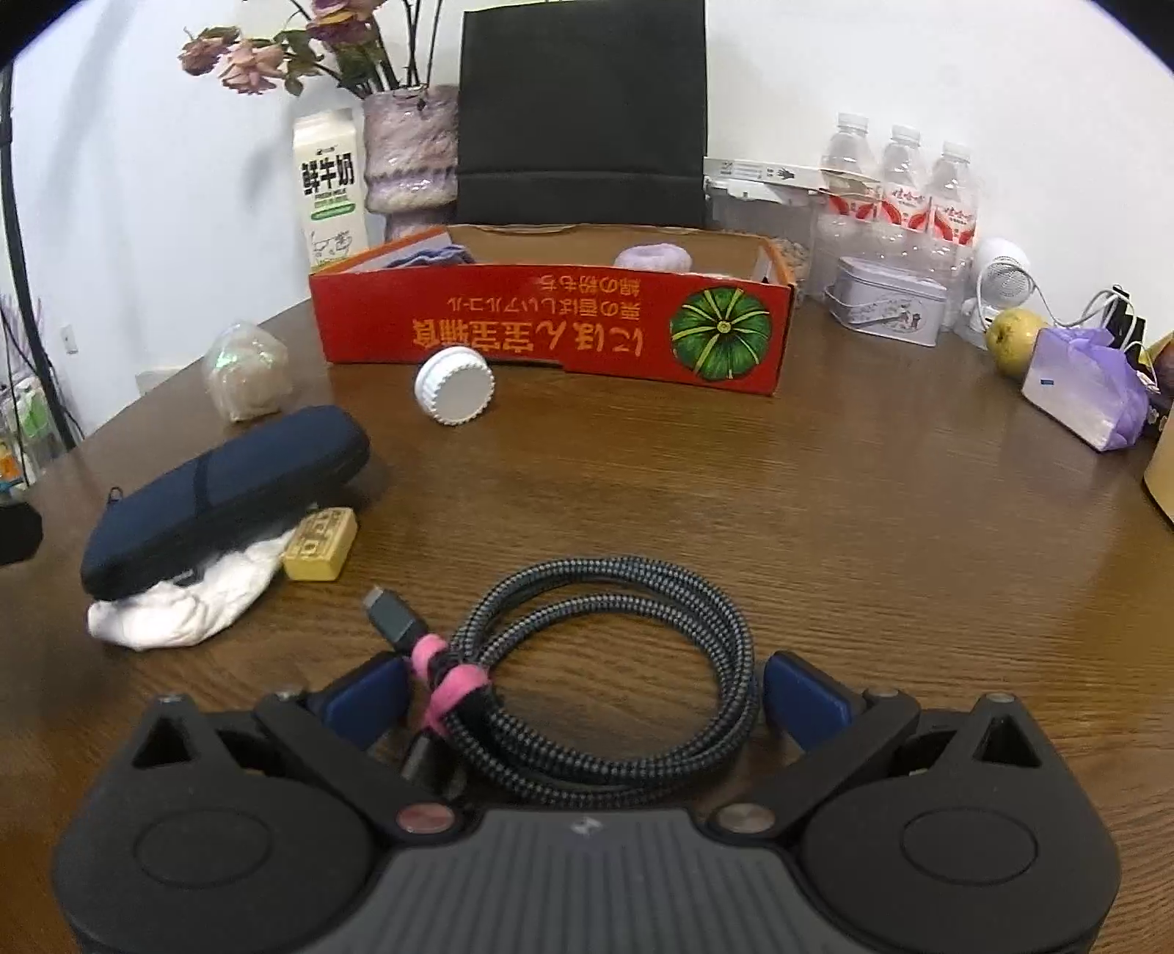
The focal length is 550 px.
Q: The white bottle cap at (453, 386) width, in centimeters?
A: approx. 4.0 centimeters
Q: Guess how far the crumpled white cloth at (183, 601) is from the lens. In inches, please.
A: approx. 6.2 inches
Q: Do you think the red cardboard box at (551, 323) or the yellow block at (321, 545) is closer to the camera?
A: the yellow block
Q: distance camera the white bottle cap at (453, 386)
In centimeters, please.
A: approx. 26.3 centimeters
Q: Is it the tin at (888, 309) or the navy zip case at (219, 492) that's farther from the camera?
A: the tin
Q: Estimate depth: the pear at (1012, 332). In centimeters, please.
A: approx. 36.3 centimeters
